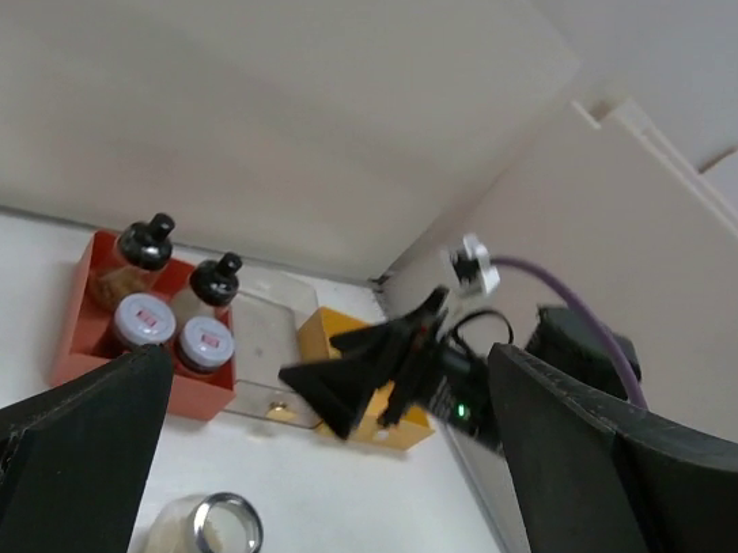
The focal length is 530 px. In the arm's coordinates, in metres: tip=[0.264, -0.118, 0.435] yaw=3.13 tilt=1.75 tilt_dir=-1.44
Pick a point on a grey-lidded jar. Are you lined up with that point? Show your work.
Grey-lidded jar: pixel (204, 542)
Going straight down, the gripper lands: below the picture
Gap right in the picture ≈ 0.108 m
Gap up in the picture ≈ 0.111 m
Picture right, in the arm's axes = (cos(yaw), sin(yaw)) = (cos(3.13), sin(3.13)) = (-1.000, 0.012)
Picture up, in the arm's axes = (-sin(yaw), cos(yaw)) = (-0.012, -1.000)
Move = gap right * picture right + gap up * picture up = 0.108 * (-1.000, 0.012) + 0.111 * (-0.012, -1.000) = (-0.109, -0.110) m
Target = tip + move = (0.264, -0.118) + (-0.109, -0.110) = (0.155, -0.228) m
Length of the move = sqrt((-0.109)^2 + (-0.110)^2) = 0.155 m
Lined up (within 0.02 m)? 0.155 >= 0.02, so no
